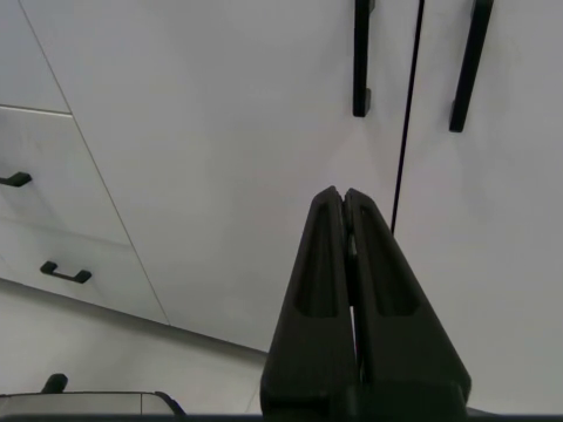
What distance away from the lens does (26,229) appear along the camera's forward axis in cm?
70.1

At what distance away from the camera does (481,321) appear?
0.429m

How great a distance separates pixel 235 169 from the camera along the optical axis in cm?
43.5

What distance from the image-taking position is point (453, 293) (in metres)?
0.418

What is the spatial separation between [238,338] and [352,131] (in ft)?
1.481

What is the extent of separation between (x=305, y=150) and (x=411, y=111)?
0.372 ft

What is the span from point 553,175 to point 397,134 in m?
0.134

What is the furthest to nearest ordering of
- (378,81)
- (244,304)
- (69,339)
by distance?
(69,339), (244,304), (378,81)

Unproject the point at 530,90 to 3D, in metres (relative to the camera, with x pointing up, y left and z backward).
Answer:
(0.090, -0.186, -0.270)

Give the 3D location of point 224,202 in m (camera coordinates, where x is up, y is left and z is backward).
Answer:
(0.010, 0.067, -0.474)

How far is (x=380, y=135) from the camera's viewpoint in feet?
1.132

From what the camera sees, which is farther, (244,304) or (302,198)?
(244,304)

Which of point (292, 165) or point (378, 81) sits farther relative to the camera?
point (292, 165)

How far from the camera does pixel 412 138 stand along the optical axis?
32.7cm

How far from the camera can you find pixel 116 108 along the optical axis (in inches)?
17.45

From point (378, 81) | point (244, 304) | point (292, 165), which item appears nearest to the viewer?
point (378, 81)

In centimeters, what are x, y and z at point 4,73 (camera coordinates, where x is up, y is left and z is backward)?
(16.1, 32.1, -47.6)

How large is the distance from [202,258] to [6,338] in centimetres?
60.8

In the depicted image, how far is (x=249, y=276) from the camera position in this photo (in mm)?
552

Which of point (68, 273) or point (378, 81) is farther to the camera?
point (68, 273)

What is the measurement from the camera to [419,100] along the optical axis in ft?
0.998

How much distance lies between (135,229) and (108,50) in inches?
10.28

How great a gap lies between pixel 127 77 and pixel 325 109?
212mm
